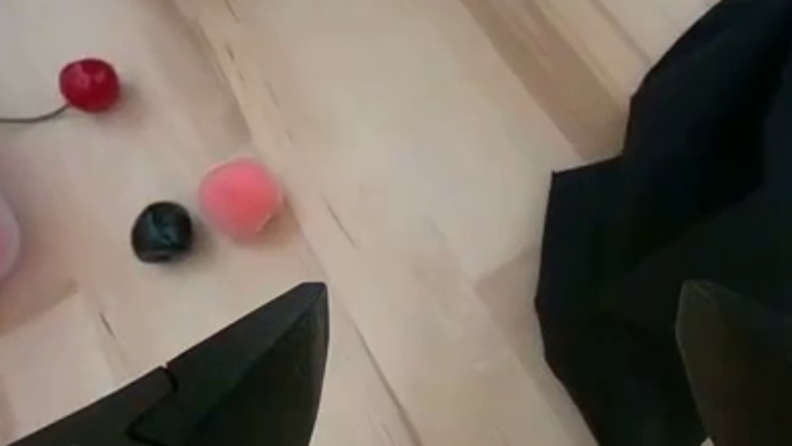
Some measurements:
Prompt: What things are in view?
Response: A red cherry with a stem, a pink ball, a small dark round object, black fabric, gripper fingers and a wooden surface.

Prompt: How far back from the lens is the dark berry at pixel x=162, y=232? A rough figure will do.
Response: About 26 cm.

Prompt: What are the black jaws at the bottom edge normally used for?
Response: Gripping and picking up objects.

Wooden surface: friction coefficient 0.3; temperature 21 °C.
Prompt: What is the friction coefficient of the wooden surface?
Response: 0.3

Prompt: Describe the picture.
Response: Small round red, pink and dark objects lie on a light wooden surface, with black fabric on the right and black gripper fingers at the bottom.

